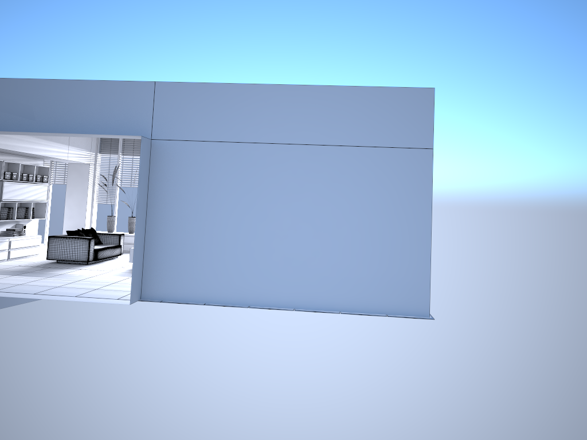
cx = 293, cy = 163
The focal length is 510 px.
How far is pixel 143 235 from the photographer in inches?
275

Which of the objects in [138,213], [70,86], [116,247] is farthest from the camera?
[116,247]

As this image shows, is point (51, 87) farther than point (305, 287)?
Yes

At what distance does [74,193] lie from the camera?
13323 millimetres

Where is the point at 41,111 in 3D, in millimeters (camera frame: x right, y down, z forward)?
(-3641, -758, 7302)

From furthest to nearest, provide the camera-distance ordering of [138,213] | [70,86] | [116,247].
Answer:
[116,247] → [70,86] → [138,213]

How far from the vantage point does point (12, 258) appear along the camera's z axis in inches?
408

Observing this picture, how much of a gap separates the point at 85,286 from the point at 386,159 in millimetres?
4965

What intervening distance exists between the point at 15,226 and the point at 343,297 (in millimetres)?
8278

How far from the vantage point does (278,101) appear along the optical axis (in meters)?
7.01

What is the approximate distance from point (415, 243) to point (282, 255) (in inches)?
70.0

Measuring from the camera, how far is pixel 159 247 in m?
6.99

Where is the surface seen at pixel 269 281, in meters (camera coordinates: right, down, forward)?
(-0.33, 1.58, 6.82)

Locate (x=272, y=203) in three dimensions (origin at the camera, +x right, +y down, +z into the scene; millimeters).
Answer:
(-286, 537, 6903)

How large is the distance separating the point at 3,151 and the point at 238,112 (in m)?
6.28

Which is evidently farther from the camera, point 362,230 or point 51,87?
point 51,87

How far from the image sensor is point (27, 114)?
7.32 m

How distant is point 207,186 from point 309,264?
5.76ft

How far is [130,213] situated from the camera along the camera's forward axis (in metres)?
25.3

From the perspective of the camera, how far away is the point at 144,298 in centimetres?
695

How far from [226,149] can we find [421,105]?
272 cm

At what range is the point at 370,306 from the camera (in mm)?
6678

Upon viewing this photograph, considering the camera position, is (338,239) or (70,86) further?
(70,86)
